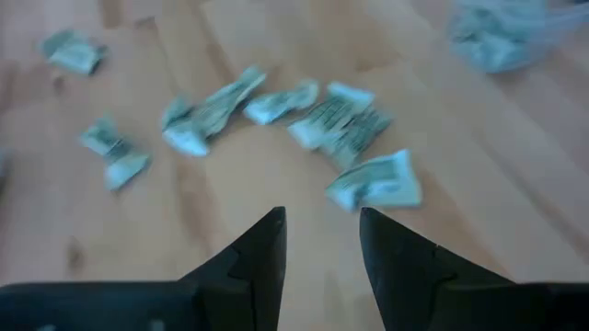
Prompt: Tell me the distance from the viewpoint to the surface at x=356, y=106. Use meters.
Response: 0.21 m.

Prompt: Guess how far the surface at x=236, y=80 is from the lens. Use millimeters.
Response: 229 mm.

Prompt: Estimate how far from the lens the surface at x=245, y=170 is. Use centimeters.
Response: 19 cm.

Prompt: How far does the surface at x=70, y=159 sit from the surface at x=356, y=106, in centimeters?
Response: 20 cm.

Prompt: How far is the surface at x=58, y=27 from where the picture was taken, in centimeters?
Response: 26 cm.

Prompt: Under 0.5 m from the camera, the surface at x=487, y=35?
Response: Yes.

